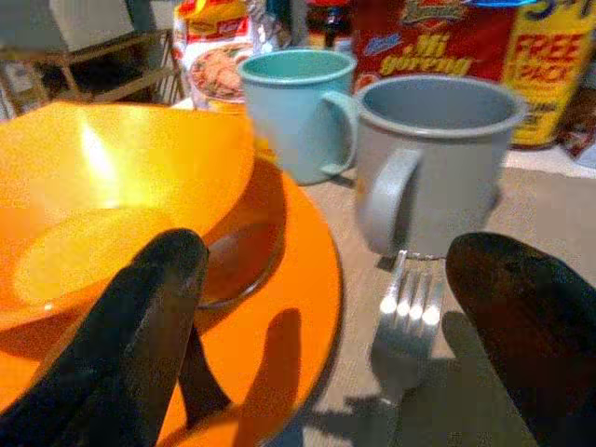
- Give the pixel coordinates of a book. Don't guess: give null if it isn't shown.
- null
- grey mug visible?
- yes
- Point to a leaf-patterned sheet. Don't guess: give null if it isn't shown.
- null
- I'm wondering how far the spot at x=274, y=318 is from the fork at x=402, y=317. Round it. Don't guess: give null if it isn't shown.
- Best guess: 6 centimetres.
- Please report the distance between the lens and the teal mug. Round it. Don't guess: give null if it isn't shown.
- I'd estimate 23 centimetres.
- If I drew a straight line from the spot at x=395, y=182 to the spot at x=312, y=400, how long would it be? Round it.
- I get 9 centimetres.
- Estimate the camera's range to the spot at x=547, y=61. Round it.
- Depth: 26 centimetres.
